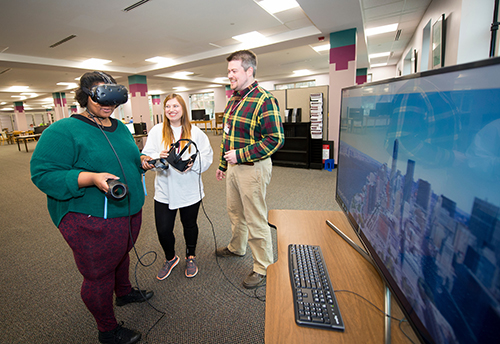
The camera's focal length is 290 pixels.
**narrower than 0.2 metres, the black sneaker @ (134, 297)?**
Yes.

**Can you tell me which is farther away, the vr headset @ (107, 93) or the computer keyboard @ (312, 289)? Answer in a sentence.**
The vr headset is farther.

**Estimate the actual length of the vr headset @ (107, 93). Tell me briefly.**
Probably 0.23 metres.

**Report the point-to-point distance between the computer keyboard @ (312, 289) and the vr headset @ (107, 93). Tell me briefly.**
Estimated: 1.34 metres.

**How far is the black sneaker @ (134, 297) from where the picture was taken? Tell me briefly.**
Approximately 2.14 metres.

